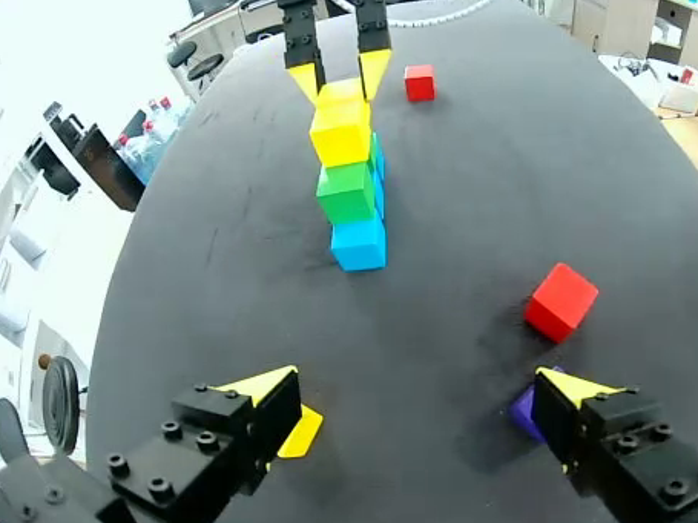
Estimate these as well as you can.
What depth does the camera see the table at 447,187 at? 0.244 metres or so.
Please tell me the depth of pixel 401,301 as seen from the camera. I'd say 0.207 metres.
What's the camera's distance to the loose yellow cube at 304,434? Maybe 0.170 metres.
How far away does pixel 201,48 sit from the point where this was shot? It's 2.439 metres away.
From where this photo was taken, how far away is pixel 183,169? About 0.393 metres from the camera.
